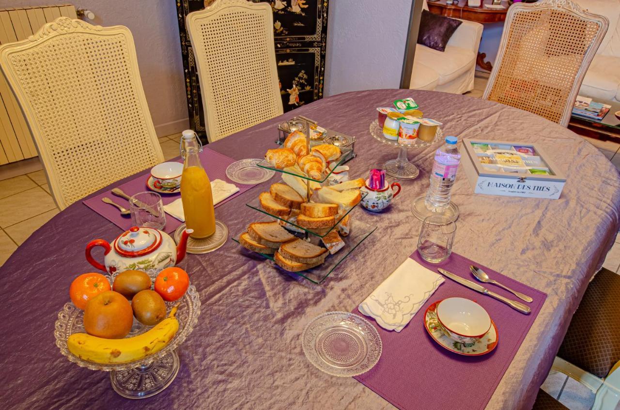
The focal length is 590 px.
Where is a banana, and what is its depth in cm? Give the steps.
Position in the image: (124, 345)
Edges: (73, 354), (177, 330)
Size in pixels = sqrt((177 - 73)^2 + (354 - 330)^2) = 107 px
True size ≈ 17.1 cm
Depth = focal length * true size / size in pixels = 590 * 17.1 / 107 = 94.3 cm
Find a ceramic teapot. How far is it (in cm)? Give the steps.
Position in the image: (139, 250)
Edges: (86, 256), (186, 246)
Size in pixels = sqrt((186 - 86)^2 + (256 - 246)^2) = 100 px
True size ≈ 19.6 cm
Depth = focal length * true size / size in pixels = 590 * 19.6 / 100 = 115.6 cm
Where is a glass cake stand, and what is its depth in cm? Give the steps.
Position in the image: (146, 367)
Edges: (62, 354), (184, 340)
Size in pixels = sqrt((184 - 62)^2 + (354 - 340)^2) = 123 px
True size ≈ 21.4 cm
Depth = focal length * true size / size in pixels = 590 * 21.4 / 123 = 102.7 cm
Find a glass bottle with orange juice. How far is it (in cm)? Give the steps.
Position in the image: (196, 189)
Edges: (187, 129), (202, 237)
Size in pixels = sqrt((202 - 187)^2 + (237 - 129)^2) = 109 px
True size ≈ 23.7 cm
Depth = focal length * true size / size in pixels = 590 * 23.7 / 109 = 128.3 cm
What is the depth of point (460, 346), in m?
1.124
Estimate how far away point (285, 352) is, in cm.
111.3
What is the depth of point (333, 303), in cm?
121.4
